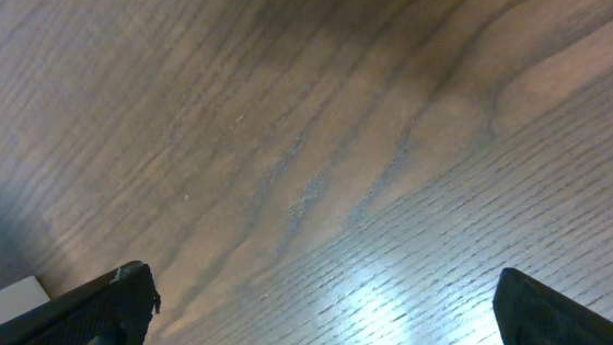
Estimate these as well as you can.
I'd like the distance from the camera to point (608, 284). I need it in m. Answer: 0.147 metres.
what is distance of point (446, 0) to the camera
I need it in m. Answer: 0.143 metres.
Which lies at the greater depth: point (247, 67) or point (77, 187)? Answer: Point (77, 187).
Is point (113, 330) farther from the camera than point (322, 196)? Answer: No.
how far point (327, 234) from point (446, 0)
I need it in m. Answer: 0.119 metres.
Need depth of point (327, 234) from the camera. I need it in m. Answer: 0.179 metres.
